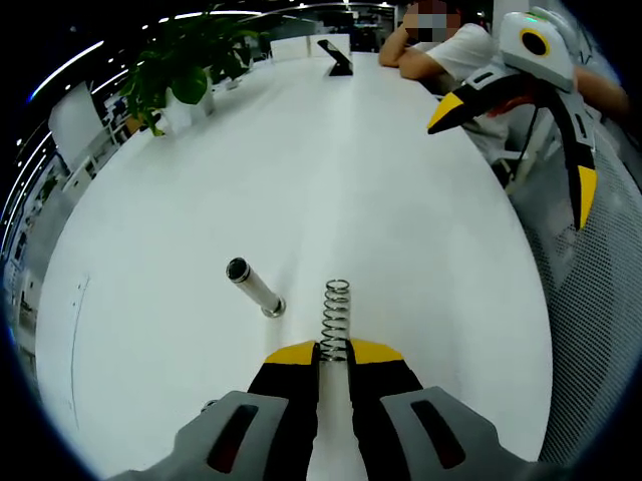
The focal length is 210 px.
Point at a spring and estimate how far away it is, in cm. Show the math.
Pixel: (337, 288)
Edge pixels: (323, 319), (347, 321)
Size in pixels = √((347 - 323)² + (321 - 319)²) = 24 px
Actual size ≈ 1.6 cm
Depth = focal length × actual size / size in pixels = 210 × 1.6 / 24 = 14.0 cm
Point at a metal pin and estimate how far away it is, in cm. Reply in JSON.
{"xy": [239, 273], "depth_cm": 9.1}
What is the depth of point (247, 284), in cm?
9.5
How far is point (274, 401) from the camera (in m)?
0.053
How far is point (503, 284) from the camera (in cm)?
13.3
